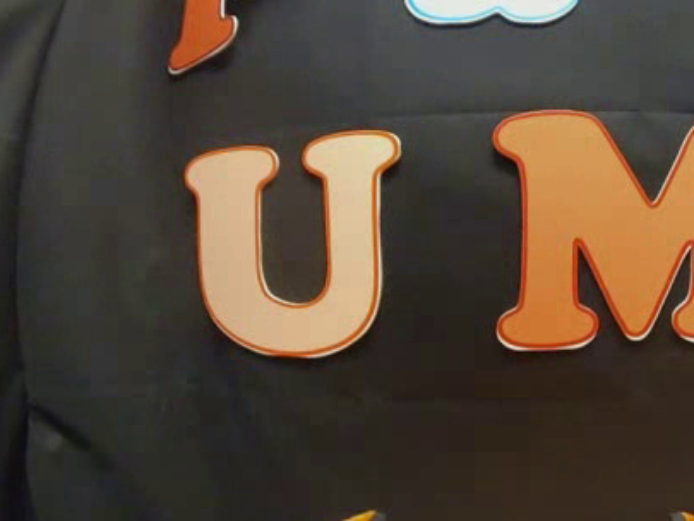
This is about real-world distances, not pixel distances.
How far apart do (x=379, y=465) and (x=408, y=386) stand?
0.113 m

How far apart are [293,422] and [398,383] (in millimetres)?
136

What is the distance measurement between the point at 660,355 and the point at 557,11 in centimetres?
47.0

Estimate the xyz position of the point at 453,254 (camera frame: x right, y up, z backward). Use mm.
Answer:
(109, 7, -559)

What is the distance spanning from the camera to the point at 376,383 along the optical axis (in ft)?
1.892

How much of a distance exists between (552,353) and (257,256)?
0.346 meters

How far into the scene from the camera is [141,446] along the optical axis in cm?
63.8

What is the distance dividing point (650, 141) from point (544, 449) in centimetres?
40.4

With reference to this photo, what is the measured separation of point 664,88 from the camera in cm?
51.1

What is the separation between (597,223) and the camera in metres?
0.512

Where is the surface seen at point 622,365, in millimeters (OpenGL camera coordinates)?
(288, -129, -516)

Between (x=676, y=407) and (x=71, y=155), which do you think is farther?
(x=71, y=155)

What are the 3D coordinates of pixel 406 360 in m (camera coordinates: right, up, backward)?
(0.061, -0.120, -0.568)

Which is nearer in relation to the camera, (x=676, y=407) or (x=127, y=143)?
(x=676, y=407)

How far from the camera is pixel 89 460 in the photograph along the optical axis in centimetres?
64.4

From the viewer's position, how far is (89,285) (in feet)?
2.214

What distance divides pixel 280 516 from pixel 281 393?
18.2 centimetres

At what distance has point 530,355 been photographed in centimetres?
54.0

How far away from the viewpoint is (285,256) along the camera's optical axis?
0.614 m

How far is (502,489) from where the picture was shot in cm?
54.4
